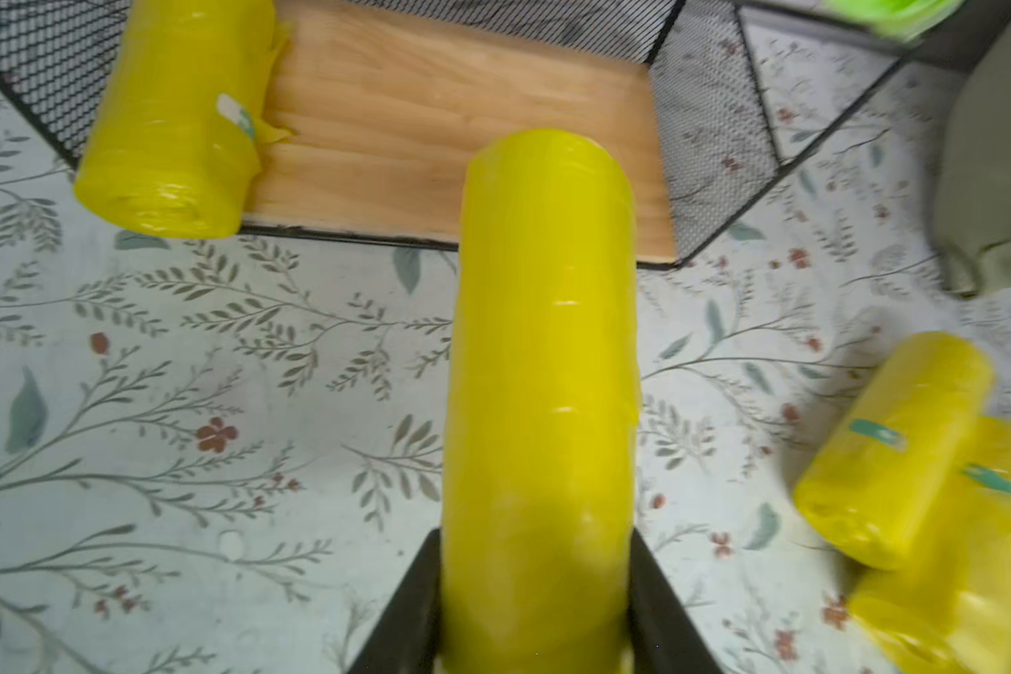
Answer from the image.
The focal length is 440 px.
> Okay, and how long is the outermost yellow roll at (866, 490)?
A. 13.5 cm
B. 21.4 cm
A
